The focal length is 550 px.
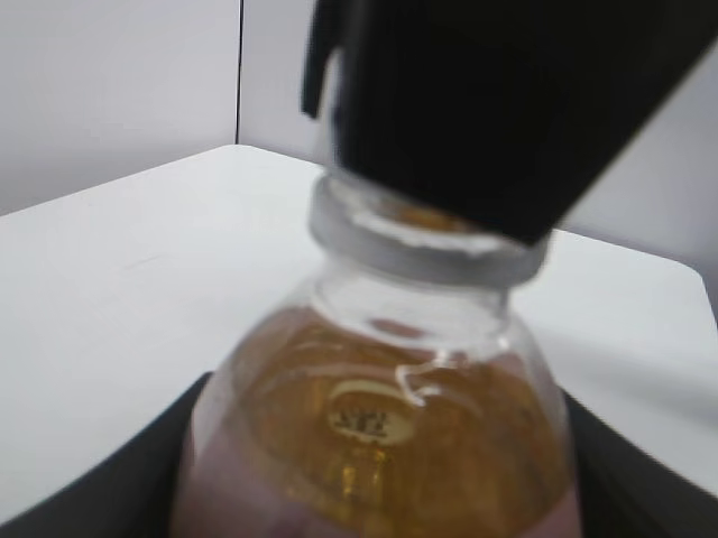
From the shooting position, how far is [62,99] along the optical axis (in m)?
0.475

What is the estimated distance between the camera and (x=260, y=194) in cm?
52.5

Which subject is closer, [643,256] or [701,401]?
[701,401]

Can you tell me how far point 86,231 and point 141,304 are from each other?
10.0 cm

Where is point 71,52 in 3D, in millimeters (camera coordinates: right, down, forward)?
(-245, -170, 468)

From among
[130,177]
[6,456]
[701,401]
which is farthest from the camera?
[130,177]

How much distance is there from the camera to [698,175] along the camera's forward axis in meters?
0.501

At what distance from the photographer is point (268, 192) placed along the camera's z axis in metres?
0.534

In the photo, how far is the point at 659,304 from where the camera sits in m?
0.446

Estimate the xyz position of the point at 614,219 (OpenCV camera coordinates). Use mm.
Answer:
(246, -34, 541)

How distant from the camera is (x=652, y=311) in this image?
1.421ft

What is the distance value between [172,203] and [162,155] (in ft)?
0.507

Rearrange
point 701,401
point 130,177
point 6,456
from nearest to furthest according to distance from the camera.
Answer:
point 6,456 < point 701,401 < point 130,177

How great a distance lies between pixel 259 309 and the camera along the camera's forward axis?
36.1 cm

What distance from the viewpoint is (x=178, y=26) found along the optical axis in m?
0.560

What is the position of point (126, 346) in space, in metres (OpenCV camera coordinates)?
(-0.130, 0.051, 0.304)

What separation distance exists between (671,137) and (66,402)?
0.509m

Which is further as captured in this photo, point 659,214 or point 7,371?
point 659,214

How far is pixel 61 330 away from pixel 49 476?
0.100 meters

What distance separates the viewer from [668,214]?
0.522m

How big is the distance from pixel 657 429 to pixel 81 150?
19.85 inches

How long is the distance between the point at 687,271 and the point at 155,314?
0.473 metres
